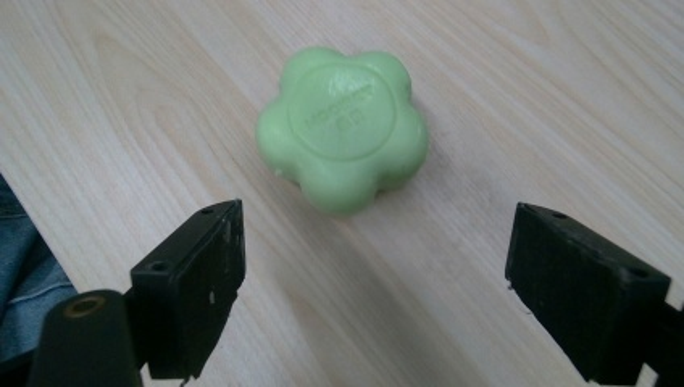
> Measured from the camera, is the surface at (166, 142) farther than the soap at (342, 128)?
Yep.
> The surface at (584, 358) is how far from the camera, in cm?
Close to 6.9 cm.
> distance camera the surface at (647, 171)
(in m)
Somewhere near 0.159 m.
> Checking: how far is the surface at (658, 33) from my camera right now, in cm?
About 17.4 cm from the camera.
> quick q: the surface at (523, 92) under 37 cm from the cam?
Yep.
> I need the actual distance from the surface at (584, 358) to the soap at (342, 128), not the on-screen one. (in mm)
It's about 92 mm.
